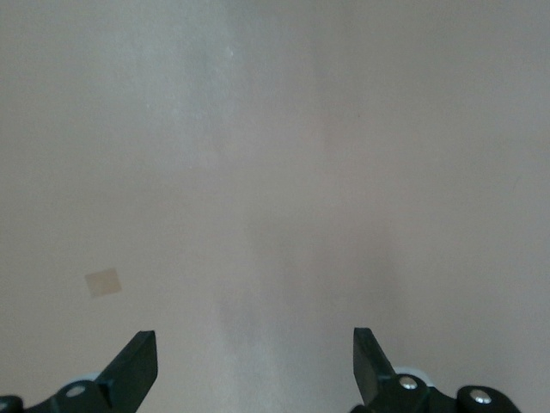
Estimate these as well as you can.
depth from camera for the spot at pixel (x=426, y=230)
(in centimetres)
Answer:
33.0 centimetres
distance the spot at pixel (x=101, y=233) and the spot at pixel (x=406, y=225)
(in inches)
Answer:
11.5 inches
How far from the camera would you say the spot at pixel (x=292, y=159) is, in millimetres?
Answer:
315 millimetres
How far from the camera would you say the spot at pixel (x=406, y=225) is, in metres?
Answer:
0.328 metres
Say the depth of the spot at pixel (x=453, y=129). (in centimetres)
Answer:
32.2 centimetres
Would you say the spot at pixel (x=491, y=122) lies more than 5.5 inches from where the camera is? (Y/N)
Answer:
Y
